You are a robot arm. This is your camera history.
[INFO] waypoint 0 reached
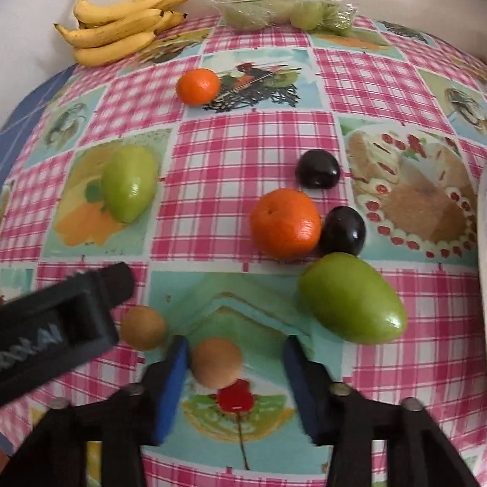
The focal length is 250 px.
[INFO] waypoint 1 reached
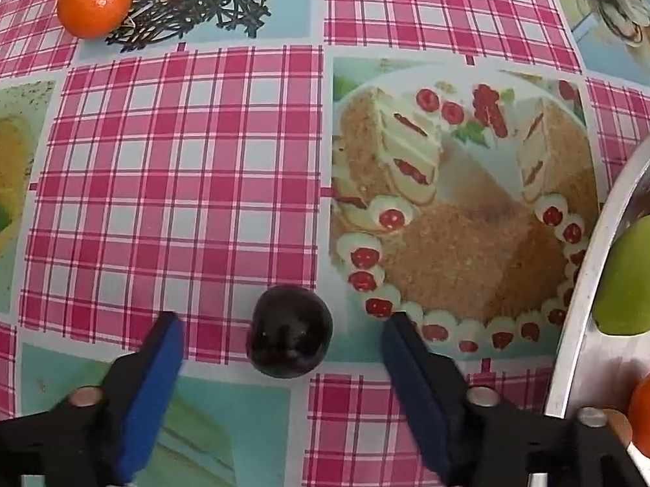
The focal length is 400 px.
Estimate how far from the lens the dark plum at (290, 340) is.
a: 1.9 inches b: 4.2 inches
b
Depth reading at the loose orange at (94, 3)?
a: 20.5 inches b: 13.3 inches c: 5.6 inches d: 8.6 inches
c
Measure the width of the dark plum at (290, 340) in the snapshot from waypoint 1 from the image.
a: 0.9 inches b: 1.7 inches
a
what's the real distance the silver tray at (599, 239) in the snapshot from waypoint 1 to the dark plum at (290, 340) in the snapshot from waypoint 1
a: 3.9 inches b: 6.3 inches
a
